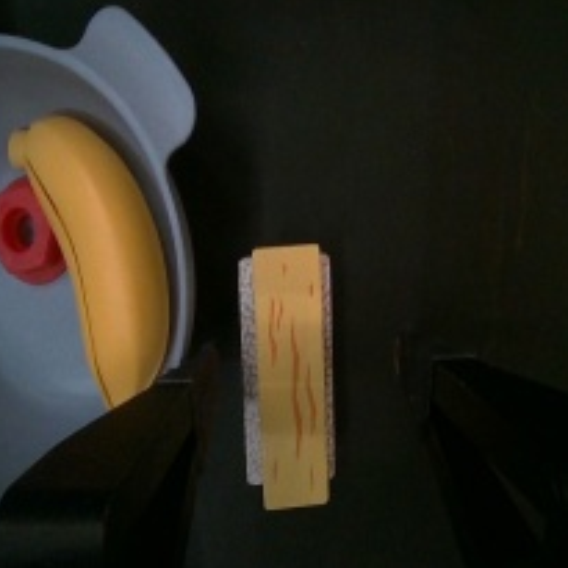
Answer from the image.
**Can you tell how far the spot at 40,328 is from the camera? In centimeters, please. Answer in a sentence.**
Seen from the camera, the spot at 40,328 lies at a depth of 21.0cm.

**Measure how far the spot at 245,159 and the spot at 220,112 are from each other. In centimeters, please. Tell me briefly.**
The spot at 245,159 and the spot at 220,112 are 2.0cm apart.

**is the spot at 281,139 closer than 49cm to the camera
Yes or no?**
Yes

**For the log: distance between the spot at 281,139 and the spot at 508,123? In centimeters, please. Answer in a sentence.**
The distance of the spot at 281,139 from the spot at 508,123 is about 11.3cm.

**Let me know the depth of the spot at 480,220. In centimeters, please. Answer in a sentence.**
The z-distance from the camera to the spot at 480,220 is 21.3cm.

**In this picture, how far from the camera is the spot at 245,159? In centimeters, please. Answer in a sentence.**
The photo places the spot at 245,159 at a depth of 20.9cm.

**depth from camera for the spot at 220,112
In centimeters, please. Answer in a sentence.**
In this image, the depth of the spot at 220,112 is roughly 20.8cm.

